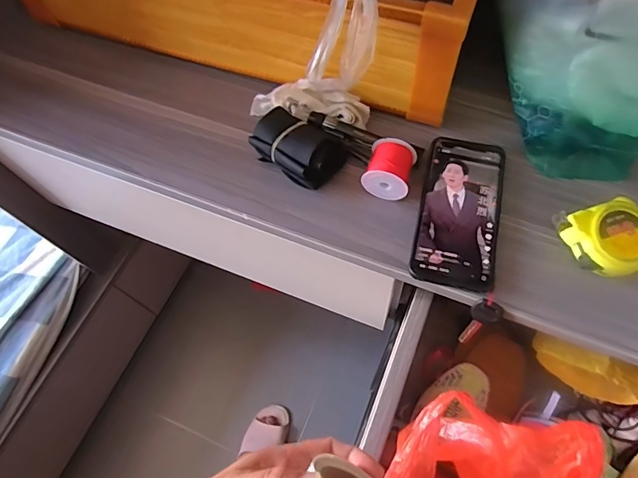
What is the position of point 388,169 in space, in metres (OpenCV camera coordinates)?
(0.070, -0.070, 0.434)

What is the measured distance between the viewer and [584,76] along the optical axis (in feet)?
1.241

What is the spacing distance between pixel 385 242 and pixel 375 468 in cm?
22.6

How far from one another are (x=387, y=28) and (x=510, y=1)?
4.38 inches

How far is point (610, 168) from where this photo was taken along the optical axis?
44.3 centimetres

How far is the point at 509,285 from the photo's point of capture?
1.339ft

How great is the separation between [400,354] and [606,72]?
1.072 ft

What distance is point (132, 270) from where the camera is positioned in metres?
1.012

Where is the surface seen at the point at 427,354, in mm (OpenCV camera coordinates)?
(146, 154, 580)

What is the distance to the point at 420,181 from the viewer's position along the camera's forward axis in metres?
0.461

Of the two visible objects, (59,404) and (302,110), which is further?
(59,404)

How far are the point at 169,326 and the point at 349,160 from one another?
869mm

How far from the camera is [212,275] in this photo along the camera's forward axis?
1.203m

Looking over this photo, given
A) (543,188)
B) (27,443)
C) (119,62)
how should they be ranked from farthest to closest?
(27,443) → (119,62) → (543,188)

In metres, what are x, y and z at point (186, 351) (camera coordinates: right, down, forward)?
(-0.344, 0.295, 1.186)

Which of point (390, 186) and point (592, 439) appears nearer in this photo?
point (592, 439)

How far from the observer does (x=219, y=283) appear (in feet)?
3.947

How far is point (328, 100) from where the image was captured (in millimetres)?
489

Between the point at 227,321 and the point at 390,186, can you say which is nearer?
the point at 390,186

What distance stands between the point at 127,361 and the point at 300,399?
17.50 inches

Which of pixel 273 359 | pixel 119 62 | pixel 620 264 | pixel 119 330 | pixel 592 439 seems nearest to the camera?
pixel 592 439

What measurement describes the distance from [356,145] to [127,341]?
2.841 ft

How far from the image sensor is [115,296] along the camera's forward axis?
995 millimetres
